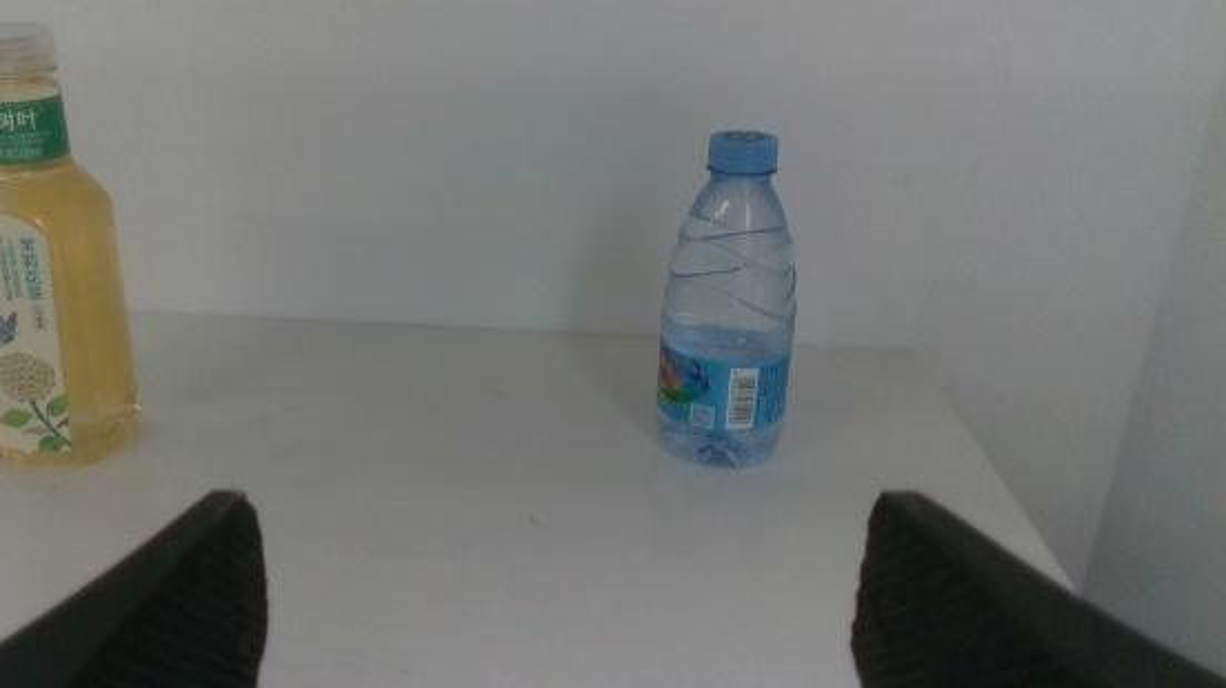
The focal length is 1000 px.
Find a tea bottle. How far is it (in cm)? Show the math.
Location: (29, 256)
Edge pixels: (1, 25), (64, 465)
Size in pixels = sqrt((64 - 1)**2 + (465 - 25)**2) = 444 px
Real size ~ 20.6 cm
Distance from the camera = focal length * real size / size in pixels = 1000 * 20.6 / 444 = 46.4 cm
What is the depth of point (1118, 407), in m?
0.649
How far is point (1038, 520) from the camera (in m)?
0.685
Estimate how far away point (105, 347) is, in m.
0.485
